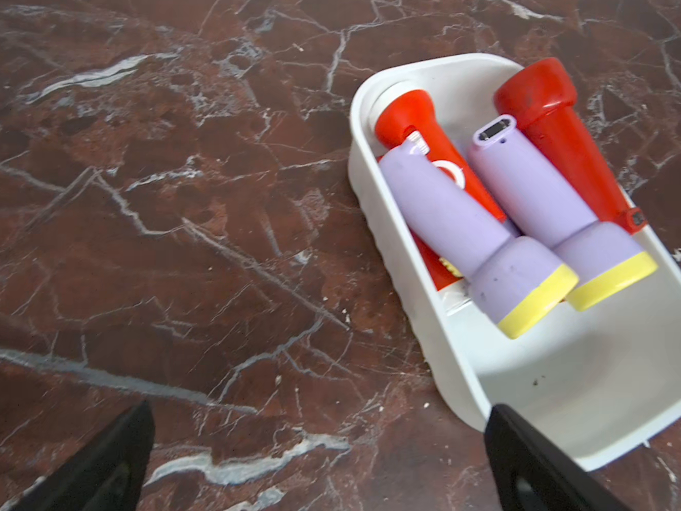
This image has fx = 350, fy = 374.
Advance the TCP 32 cm along its approach direction: would it remain short of the flashlights located at x=541, y=200? Reply YES or NO.
NO
What move in the plane perpendicular to the gripper's axis makes the tool tip face the flashlights located at x=541, y=200 head-on? Answer in a sentence.
Jog 13.7 cm right and 0.7 cm up.
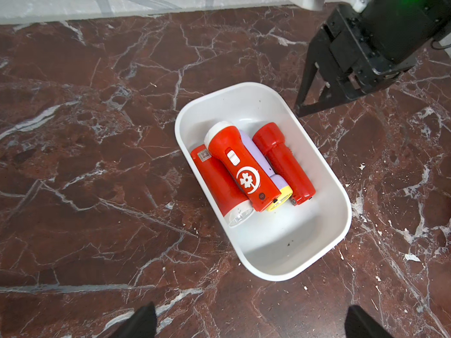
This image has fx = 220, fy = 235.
Advance the TCP 9 cm along its approach direction: would it remain short of the white flower logo located at x=246, y=181? Reply YES or NO.
YES
